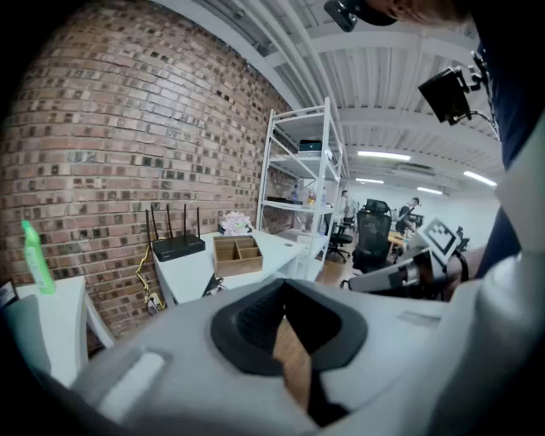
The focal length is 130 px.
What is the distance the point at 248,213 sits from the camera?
3.885ft

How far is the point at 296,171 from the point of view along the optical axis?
1.511m

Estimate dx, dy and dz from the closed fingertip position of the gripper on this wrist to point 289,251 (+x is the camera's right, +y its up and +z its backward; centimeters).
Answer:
(7.3, -16.0, -66.2)

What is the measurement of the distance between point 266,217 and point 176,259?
101.4 cm

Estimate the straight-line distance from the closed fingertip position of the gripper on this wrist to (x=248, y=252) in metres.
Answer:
0.461

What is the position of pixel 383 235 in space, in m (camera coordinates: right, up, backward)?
(1.306, -0.224, -1.284)

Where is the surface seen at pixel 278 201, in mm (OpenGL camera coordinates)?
(20, 148, -1202)

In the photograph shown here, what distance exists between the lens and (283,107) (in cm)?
128.5

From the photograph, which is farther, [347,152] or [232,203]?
[347,152]

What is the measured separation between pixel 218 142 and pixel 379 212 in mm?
1826

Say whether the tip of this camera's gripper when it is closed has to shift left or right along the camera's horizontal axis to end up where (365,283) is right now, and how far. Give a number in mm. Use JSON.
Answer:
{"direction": "right", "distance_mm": 119}

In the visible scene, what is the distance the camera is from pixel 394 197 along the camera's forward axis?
336.3 centimetres

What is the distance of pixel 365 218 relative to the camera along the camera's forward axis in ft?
4.512

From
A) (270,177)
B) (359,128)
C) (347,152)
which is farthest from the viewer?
(347,152)

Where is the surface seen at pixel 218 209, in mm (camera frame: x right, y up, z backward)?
(-432, 60, -917)

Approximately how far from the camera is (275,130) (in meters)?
1.243

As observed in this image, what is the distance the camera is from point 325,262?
6.911ft

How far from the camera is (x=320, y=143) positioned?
939mm

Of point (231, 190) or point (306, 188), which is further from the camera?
point (306, 188)

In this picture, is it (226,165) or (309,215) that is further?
(309,215)

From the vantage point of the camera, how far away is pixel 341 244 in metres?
2.404

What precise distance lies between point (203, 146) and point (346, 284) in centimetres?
214.2

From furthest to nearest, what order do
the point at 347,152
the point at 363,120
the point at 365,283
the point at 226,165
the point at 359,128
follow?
the point at 347,152 → the point at 359,128 → the point at 363,120 → the point at 226,165 → the point at 365,283

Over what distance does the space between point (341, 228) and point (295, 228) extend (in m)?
1.061

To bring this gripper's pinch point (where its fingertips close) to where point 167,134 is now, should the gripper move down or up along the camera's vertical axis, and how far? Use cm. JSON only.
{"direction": "up", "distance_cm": 51.2}

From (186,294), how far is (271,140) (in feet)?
4.382

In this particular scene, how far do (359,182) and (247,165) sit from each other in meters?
4.516
